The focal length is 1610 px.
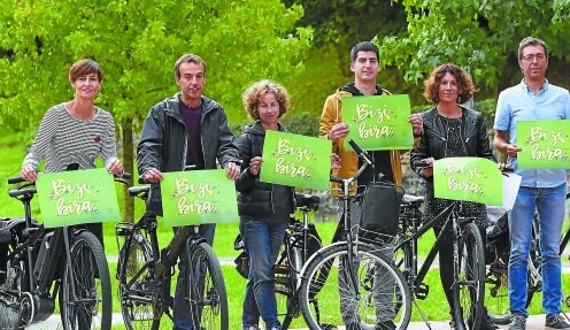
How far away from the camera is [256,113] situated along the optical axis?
430 inches

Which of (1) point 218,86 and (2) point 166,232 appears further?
(2) point 166,232

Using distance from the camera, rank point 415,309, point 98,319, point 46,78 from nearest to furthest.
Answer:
point 98,319 → point 415,309 → point 46,78

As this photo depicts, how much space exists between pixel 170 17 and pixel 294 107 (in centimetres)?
2371

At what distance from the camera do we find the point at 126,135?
20.7 meters

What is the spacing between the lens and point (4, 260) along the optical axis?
35.8 ft

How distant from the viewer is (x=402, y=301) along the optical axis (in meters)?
10.3

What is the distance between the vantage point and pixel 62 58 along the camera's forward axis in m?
19.1

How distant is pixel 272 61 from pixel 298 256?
9.14 m

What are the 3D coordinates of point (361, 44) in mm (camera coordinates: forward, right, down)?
(11062, 524, -828)

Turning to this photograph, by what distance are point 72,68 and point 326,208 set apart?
23624mm

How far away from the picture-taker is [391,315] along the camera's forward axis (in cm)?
1055

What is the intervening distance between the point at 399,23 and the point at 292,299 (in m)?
31.3

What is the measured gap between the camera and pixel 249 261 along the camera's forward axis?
1103 centimetres

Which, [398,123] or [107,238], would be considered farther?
[107,238]

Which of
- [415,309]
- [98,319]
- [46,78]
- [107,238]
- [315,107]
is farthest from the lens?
[315,107]

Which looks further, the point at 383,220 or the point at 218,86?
the point at 218,86

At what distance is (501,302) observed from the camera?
12.7 metres

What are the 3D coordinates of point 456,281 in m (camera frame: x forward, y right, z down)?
(10.84, 1.16, 0.78)

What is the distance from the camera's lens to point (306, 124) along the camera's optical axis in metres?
35.7

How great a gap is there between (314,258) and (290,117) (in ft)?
86.9

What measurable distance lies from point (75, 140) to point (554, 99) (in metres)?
3.55

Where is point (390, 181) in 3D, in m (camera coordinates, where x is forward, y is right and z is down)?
(11.01, 0.72, 0.11)
